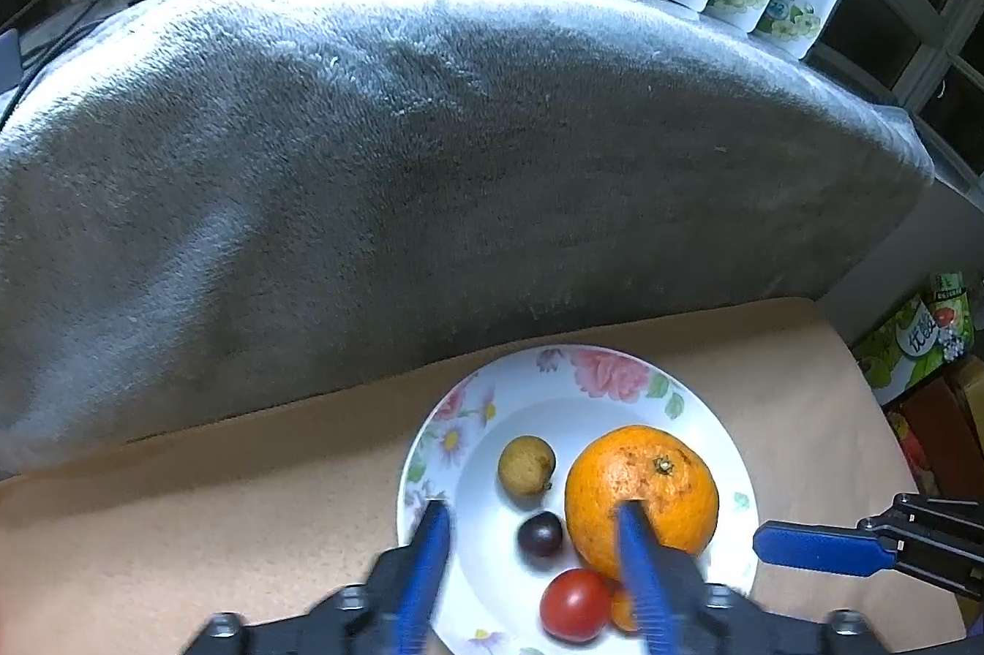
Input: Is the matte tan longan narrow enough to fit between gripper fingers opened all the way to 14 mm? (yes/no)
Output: No
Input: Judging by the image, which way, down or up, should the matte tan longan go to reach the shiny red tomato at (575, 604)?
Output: Down
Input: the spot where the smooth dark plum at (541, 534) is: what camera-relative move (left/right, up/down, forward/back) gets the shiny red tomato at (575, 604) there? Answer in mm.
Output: 14 mm to the left; 26 mm up; 18 mm forward
